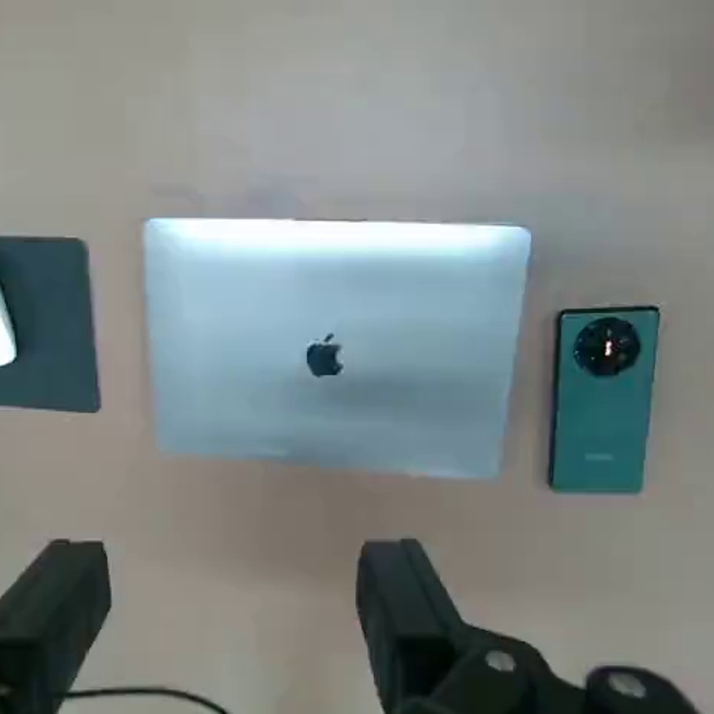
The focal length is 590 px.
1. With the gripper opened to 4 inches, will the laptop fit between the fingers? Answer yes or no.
no
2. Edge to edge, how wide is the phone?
Something like 3.0 inches.
